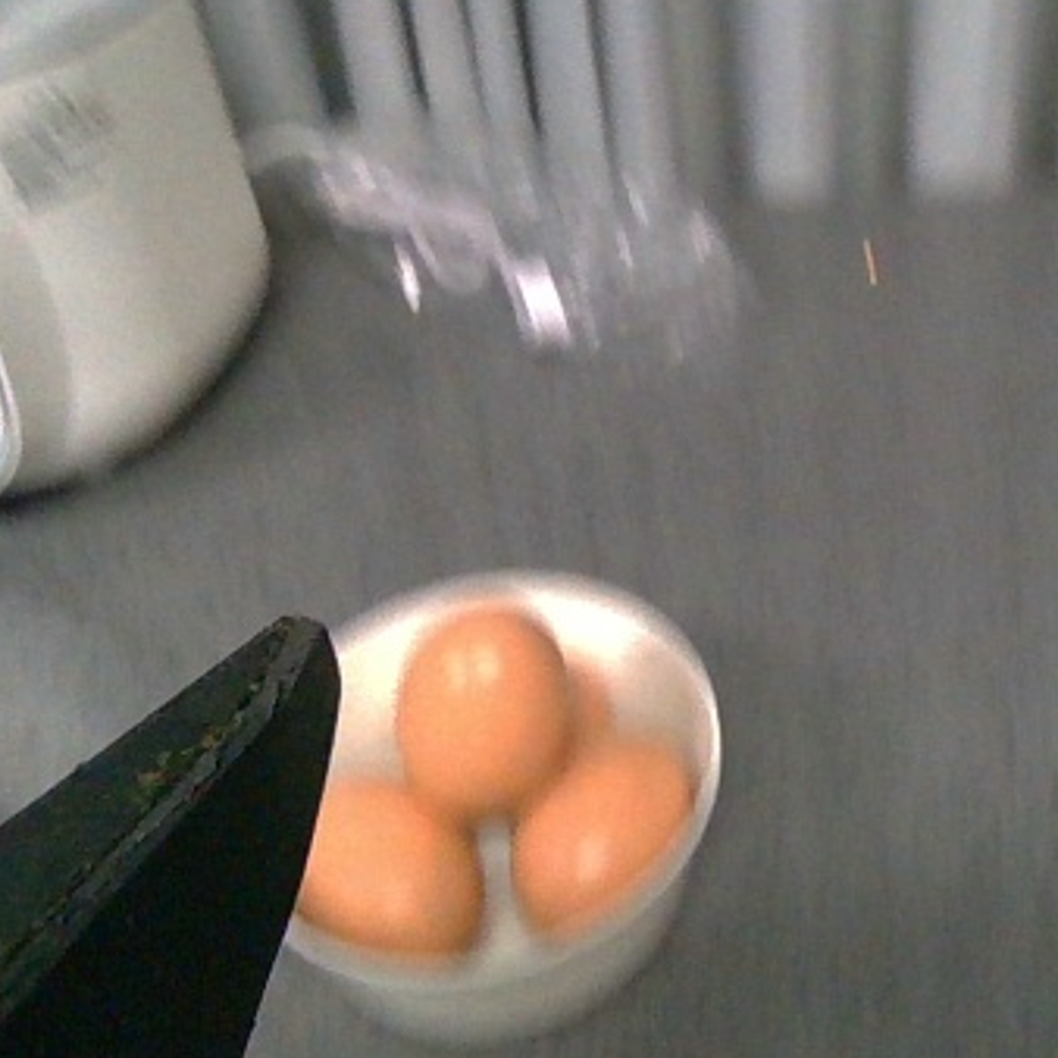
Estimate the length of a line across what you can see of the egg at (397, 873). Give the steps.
Real size ≈ 3.4 cm
Edges: (380, 951), (415, 795)
Size in the image = sqrt((415 - 380)^2 + (951 - 795)^2) = 160 px
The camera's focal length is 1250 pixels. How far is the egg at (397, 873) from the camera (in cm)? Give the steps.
Distance = focal length * real size / size in the image = 1250 * 3.4 / 160 = 26.6 cm
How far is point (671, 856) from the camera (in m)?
0.28
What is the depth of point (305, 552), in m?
0.42
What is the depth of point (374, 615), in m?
0.39
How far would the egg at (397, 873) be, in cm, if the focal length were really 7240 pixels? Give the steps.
Distance = focal length * real size / size in the image = 7240 * 3.4 / 160 = 153.8 cm
